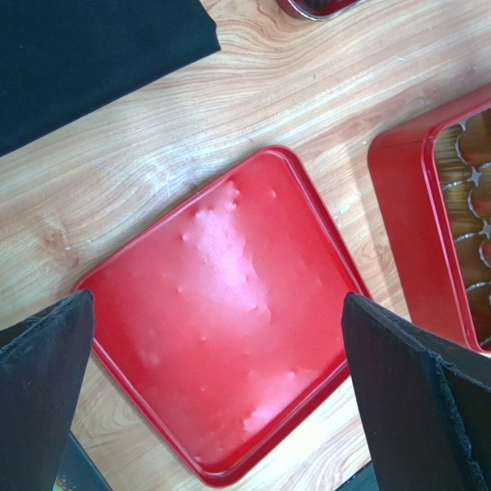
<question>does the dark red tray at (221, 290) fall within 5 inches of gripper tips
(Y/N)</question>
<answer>N</answer>
